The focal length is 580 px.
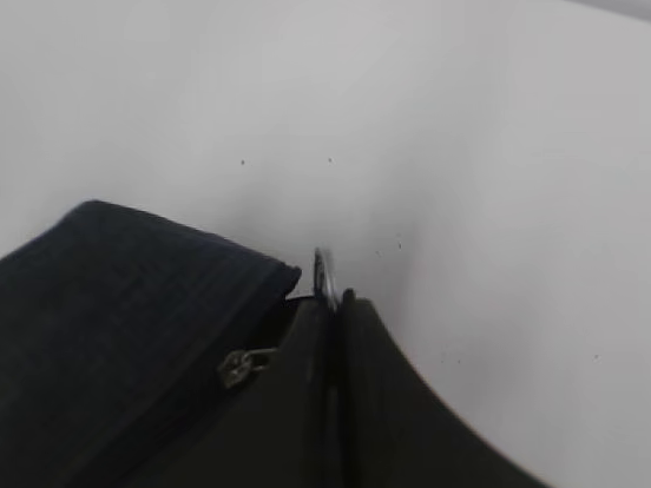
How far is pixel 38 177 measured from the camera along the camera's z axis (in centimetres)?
33.4

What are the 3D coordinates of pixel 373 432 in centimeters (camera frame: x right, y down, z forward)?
(0.6, 2.4, 7.4)

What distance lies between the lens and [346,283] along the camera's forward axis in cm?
31.6

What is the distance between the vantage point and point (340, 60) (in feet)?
1.205

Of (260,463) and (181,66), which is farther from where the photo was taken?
(181,66)

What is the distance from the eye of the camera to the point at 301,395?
0.083m

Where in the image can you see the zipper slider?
(243, 366)

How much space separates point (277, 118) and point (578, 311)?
20.4 centimetres

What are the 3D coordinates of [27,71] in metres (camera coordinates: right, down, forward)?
(-0.182, -0.106, 0.358)

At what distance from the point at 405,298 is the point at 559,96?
169 mm

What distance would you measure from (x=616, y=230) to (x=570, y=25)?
5.83 inches

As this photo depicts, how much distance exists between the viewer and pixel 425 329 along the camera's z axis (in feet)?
1.011

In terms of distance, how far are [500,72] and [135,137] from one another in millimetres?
231

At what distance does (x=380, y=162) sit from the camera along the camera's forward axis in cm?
34.2

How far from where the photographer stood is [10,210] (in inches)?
12.88

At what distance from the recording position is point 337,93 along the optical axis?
1.176 ft

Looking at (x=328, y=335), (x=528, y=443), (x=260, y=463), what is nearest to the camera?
(x=260, y=463)

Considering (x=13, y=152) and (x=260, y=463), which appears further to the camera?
(x=13, y=152)
